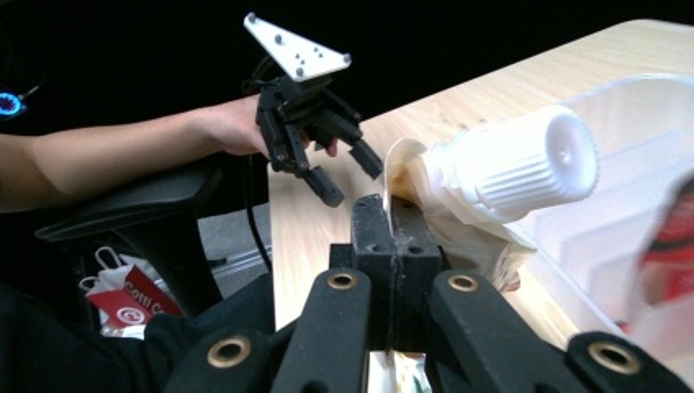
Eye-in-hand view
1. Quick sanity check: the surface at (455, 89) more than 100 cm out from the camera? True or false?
False.
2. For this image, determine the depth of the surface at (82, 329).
The surface at (82, 329) sits about 34.5 cm away.
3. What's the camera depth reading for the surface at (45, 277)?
107.9 cm from the camera.
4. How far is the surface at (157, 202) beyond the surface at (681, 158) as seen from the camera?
Estimated 13.7 cm.
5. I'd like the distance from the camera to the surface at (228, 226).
Around 153.1 cm.
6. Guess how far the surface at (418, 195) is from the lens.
Roughly 10.8 cm from the viewpoint.
